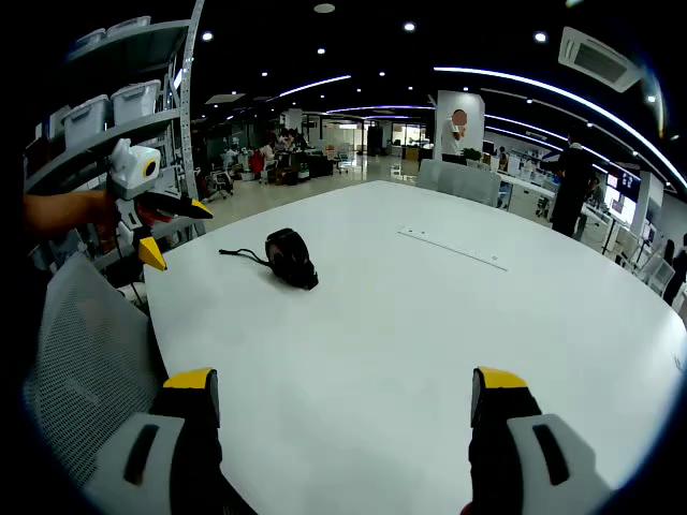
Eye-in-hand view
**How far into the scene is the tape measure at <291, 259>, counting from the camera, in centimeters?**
35.7 cm

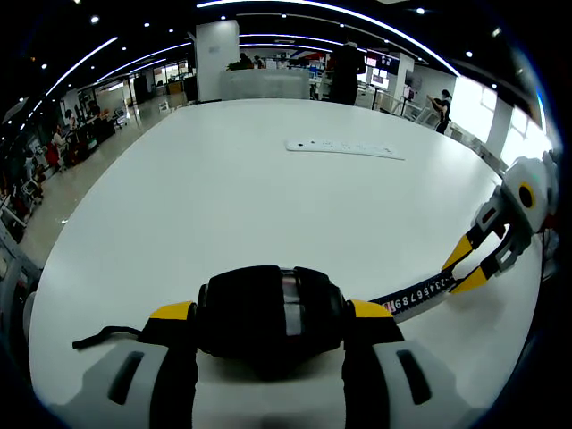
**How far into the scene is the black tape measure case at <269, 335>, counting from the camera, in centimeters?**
6.7 cm

